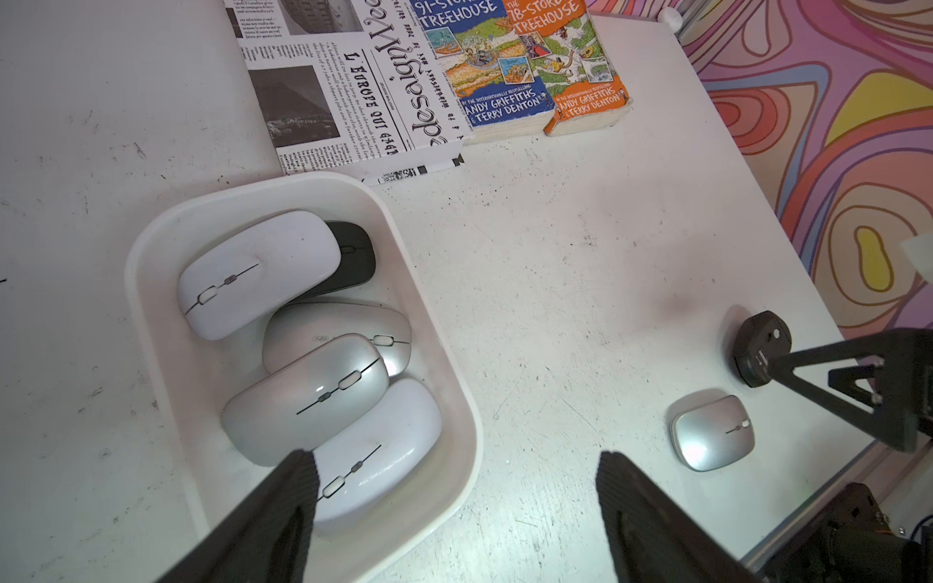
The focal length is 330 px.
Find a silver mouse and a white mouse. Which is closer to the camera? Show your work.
Silver mouse: pixel (711, 432), depth ≈ 33.4 cm
White mouse: pixel (364, 460), depth ≈ 23.7 cm
Compare the depths: 23.7 < 33.4
Closer: white mouse
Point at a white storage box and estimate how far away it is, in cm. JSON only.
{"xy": [199, 371], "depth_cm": 23.3}
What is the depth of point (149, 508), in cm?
21.1
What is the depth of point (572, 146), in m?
0.43
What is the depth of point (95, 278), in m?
0.24
